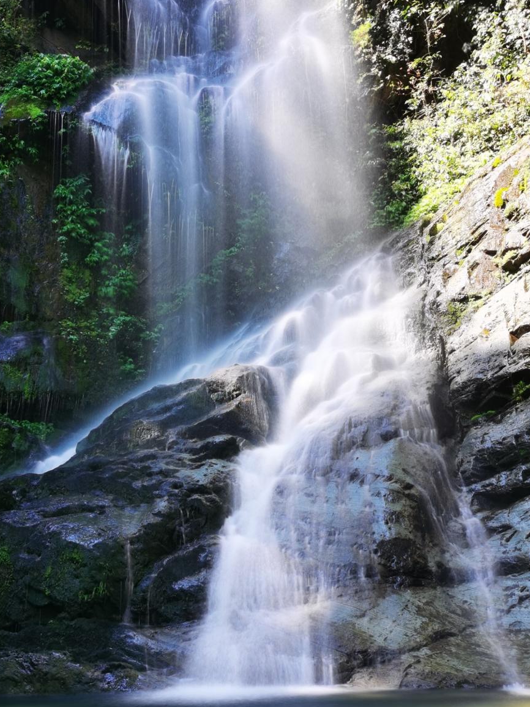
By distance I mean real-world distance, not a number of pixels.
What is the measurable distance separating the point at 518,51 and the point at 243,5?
10.9 metres

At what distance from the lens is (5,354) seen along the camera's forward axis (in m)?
12.9

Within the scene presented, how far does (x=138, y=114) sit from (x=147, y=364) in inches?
263

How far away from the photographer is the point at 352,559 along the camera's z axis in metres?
7.58

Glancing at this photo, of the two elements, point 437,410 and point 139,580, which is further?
point 437,410

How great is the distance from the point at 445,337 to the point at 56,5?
16.7 meters

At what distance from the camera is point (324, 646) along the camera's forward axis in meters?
6.77

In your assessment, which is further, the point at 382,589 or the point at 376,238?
the point at 376,238

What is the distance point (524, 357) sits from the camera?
8.62 m

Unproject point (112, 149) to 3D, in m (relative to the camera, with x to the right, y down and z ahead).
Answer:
(-3.85, -5.12, 16.13)

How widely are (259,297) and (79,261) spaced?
176 inches

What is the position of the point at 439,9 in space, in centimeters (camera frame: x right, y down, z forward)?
(406, -805, 1534)

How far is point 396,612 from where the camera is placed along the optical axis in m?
6.99

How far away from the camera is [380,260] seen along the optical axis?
45.8ft

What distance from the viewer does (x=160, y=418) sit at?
1055 centimetres

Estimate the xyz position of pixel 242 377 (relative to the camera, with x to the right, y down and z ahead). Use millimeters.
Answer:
(-376, 383, 10722)

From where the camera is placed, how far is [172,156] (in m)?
16.5

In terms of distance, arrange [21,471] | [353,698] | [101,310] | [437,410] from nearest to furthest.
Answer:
[353,698]
[437,410]
[21,471]
[101,310]

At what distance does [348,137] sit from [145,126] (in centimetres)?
523

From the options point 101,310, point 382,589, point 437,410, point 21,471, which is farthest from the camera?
point 101,310

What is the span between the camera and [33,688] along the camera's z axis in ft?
22.6

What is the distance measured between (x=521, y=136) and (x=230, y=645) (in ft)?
33.0

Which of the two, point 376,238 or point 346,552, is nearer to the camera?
point 346,552
